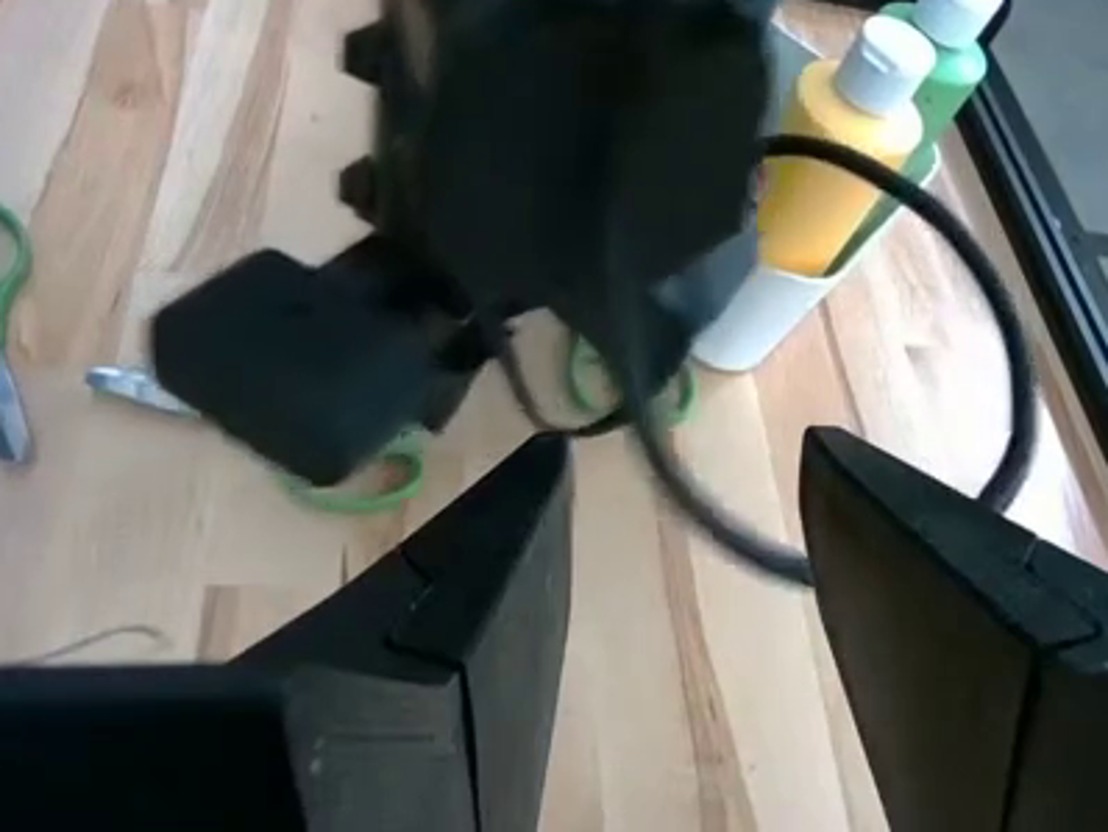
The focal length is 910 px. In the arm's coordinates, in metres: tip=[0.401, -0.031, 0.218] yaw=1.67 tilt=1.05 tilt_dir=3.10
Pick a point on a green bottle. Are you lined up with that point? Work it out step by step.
Green bottle: at (953, 9)
Where the gripper would land, going straight down: below the picture
Error right in the picture ≈ 0.135 m
Error up in the picture ≈ 0.254 m
Picture right, in the arm's axes = (cos(yaw), sin(yaw)) = (cos(1.67), sin(1.67)) = (-0.099, 0.995)
Picture up, in the arm's axes = (-sin(yaw), cos(yaw)) = (-0.995, -0.099)
Move = error right × picture right + error up × picture up = 0.135 × (-0.099, 0.995) + 0.254 × (-0.995, -0.099) = (-0.266, 0.109) m
New position = tip + move = (0.401, -0.031) + (-0.266, 0.109) = (0.135, 0.078) m
Distance to move = √((-0.266)² + 0.109²) = 0.287 m
Lined up (within 0.02 m)? 0.287 ≥ 0.02, so no
